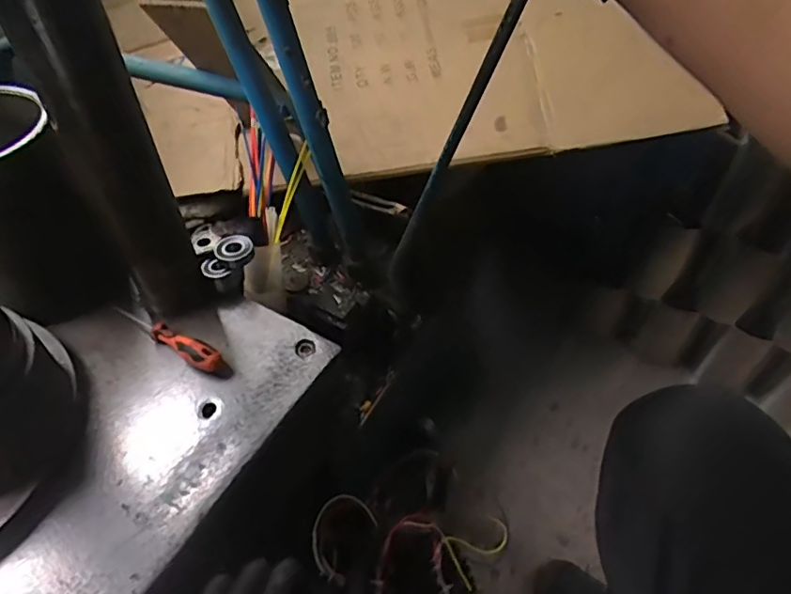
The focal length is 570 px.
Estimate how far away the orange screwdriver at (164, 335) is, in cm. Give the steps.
Opposite edges: (115, 307), (231, 376)
Real size across the view ≈ 13.3 cm
Size in pixels = sqrt((231 - 115)^2 + (376 - 307)^2) = 135 px
Depth = focal length * real size / size in pixels = 570 * 13.3 / 135 = 56.2 cm
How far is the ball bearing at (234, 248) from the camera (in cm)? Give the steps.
Opposite edges: (213, 253), (253, 244)
Real size across the view ≈ 4.3 cm
Size in pixels = sqrt((253 - 213)^2 + (253 - 244)^2) = 41 px
Depth = focal length * real size / size in pixels = 570 * 4.3 / 41 = 59.8 cm
